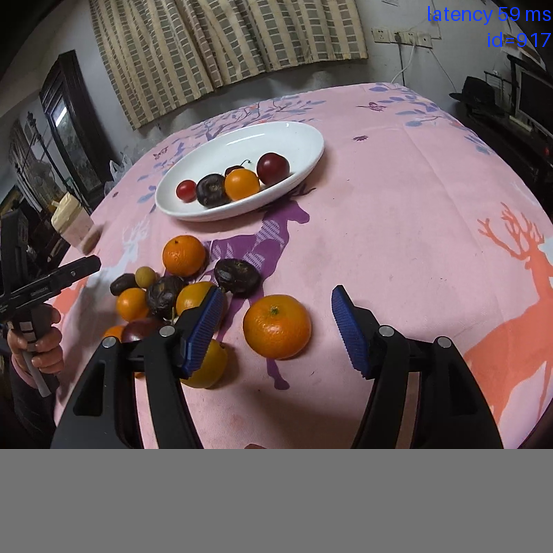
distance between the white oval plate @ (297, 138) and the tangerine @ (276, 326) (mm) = 289
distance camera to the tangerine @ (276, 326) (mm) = 114
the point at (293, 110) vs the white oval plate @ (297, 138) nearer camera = white oval plate @ (297, 138)
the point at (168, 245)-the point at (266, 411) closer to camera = point at (266, 411)
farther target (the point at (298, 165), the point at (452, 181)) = point at (298, 165)
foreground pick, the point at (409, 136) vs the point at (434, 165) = point at (434, 165)
